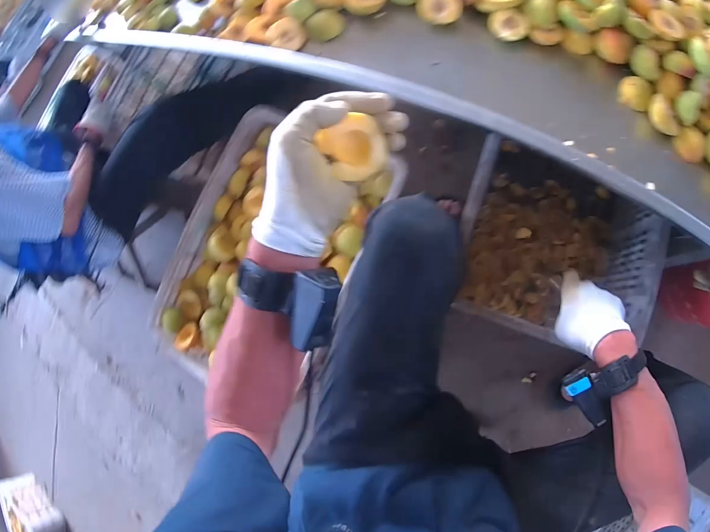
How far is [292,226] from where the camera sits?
28.0 cm

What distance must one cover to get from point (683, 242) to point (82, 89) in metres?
1.50

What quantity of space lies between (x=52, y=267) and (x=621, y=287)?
1.20 metres

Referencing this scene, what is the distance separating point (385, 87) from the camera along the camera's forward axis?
16.86 inches

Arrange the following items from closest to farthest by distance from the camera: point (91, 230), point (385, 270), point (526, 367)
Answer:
point (385, 270)
point (91, 230)
point (526, 367)

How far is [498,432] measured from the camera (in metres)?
0.72

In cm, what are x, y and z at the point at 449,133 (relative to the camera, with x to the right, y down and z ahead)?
(22.2, -30.9, 80.5)

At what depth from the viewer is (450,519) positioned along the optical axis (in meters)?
0.33

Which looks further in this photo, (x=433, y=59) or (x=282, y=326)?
(x=433, y=59)

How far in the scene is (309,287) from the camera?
0.27 m

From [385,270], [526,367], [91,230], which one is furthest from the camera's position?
[526,367]

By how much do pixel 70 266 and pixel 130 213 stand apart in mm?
226

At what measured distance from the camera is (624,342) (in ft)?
1.07

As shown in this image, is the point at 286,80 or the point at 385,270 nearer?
the point at 385,270

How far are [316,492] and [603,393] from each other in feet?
1.18

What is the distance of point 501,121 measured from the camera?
391mm

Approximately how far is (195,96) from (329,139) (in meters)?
0.58

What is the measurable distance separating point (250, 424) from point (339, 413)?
0.423 feet

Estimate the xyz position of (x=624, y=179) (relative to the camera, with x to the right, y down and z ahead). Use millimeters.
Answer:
(320, -98, 341)

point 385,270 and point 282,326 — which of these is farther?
point 385,270

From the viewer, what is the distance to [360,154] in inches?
11.78

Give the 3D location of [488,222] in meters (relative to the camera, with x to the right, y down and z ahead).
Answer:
(0.288, -0.093, 0.757)

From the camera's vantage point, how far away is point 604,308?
364mm
